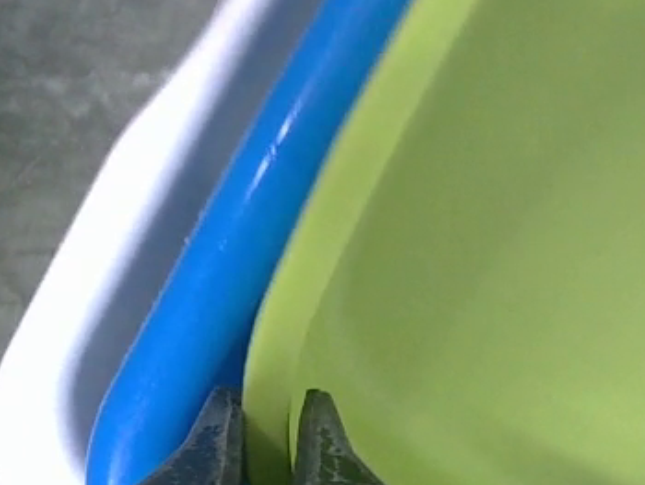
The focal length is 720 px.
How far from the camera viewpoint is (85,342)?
0.519 ft

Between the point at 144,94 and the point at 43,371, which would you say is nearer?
the point at 43,371

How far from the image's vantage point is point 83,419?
15.8 centimetres

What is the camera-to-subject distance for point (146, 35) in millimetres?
313

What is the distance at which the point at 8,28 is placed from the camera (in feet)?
1.014

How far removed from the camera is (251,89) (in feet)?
0.535

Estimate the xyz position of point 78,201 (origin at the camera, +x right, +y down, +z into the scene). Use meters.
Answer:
(-0.104, -0.017, 0.309)

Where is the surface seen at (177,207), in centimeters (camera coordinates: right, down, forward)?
(-3.2, -0.7, 16.1)

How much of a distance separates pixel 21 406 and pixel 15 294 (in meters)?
0.159

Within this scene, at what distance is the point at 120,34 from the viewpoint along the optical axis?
0.313m

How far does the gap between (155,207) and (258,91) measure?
3.4 centimetres

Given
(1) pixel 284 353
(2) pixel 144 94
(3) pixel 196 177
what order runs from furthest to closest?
(2) pixel 144 94, (3) pixel 196 177, (1) pixel 284 353

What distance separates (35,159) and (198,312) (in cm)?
19.9

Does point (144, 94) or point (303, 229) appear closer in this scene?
point (303, 229)

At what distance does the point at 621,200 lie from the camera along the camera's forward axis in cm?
20.2

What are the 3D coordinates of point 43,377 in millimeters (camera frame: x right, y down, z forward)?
(-62, 30, 158)

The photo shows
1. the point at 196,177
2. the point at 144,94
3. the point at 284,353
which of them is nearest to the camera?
the point at 284,353

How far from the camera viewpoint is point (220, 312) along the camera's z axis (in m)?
0.142

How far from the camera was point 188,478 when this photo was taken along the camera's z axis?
0.346 ft

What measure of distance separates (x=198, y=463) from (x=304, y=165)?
61 mm

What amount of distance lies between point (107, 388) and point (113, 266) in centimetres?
2.8

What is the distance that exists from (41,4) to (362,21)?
0.213 metres
